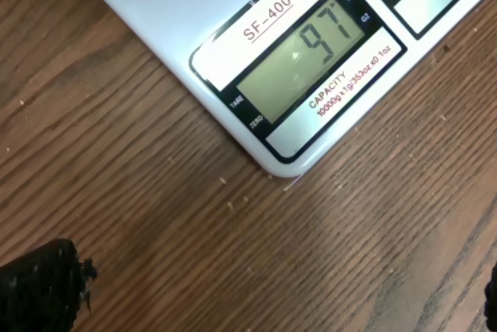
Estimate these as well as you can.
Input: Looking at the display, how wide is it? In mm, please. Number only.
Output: 19
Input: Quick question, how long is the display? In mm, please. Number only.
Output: 50
